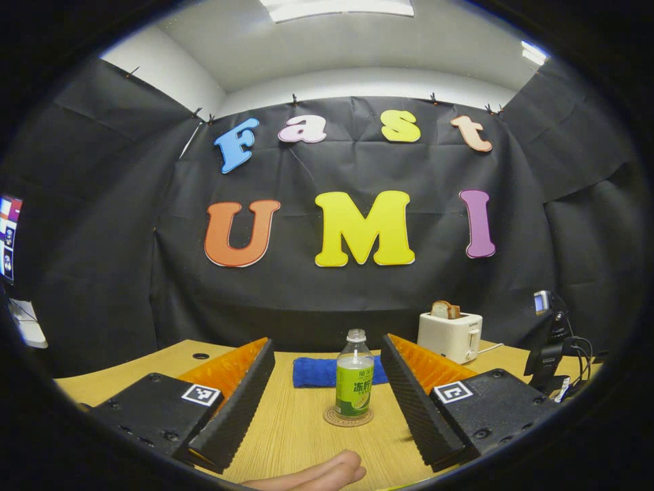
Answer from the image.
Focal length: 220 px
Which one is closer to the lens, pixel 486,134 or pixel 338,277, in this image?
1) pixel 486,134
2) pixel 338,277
2
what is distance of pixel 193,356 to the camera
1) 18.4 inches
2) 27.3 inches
1
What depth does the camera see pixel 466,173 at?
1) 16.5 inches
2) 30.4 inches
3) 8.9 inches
2
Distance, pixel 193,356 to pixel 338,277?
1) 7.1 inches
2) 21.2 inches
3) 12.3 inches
2
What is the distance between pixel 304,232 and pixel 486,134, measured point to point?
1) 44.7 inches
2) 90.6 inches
1
